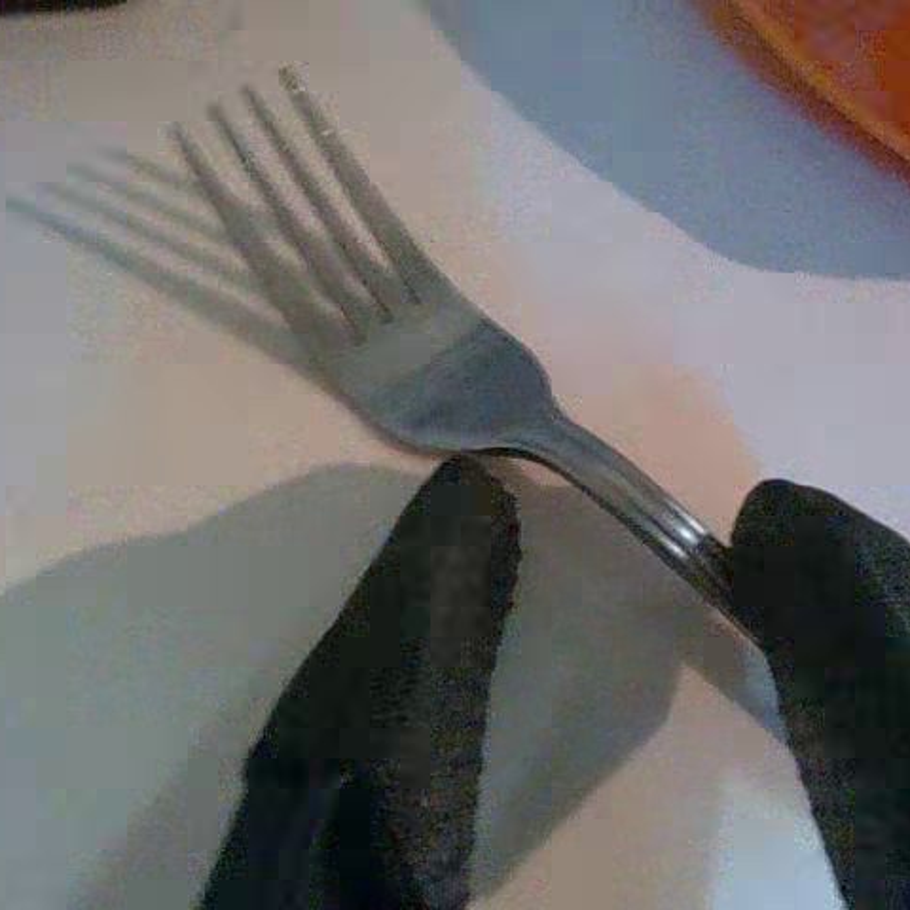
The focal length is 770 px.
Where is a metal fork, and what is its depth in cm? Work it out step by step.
Position in the image: (423, 364)
Edge pixels: (383, 431), (497, 328)
Size in pixels = √((497 − 383)² + (431 − 328)²) = 154 px
Real size ≈ 2.3 cm
Distance from the camera = focal length × real size / size in pixels = 770 × 2.3 / 154 = 11.5 cm
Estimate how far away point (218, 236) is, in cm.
12.1
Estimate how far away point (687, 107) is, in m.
0.148
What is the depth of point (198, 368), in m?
0.111
